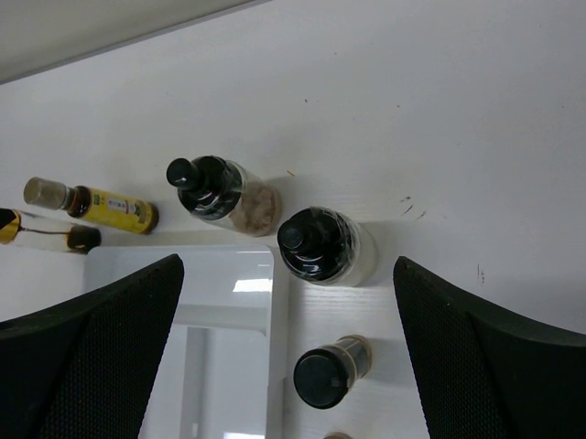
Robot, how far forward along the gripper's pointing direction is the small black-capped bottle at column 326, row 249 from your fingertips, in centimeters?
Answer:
7cm from the fingertips.
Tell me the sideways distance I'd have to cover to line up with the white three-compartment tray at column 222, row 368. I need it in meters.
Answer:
Best guess: 0.08m left.
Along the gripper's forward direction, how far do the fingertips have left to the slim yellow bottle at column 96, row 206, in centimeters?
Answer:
18cm or so.
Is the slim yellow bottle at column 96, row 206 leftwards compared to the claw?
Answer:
yes
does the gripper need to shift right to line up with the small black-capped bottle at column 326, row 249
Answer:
yes
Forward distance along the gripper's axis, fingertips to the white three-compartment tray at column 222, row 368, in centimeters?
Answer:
Roughly 5cm.
